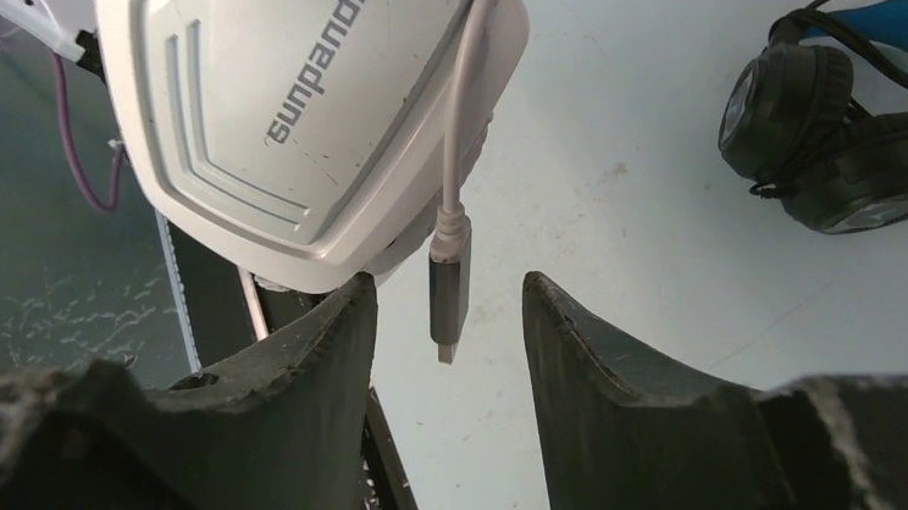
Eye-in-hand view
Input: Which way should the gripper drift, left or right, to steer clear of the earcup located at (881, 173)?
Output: left
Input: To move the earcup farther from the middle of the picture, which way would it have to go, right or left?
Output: right
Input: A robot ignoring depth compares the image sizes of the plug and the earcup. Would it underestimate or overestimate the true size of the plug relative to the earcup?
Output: overestimate
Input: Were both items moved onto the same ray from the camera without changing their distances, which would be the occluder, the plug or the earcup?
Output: the plug
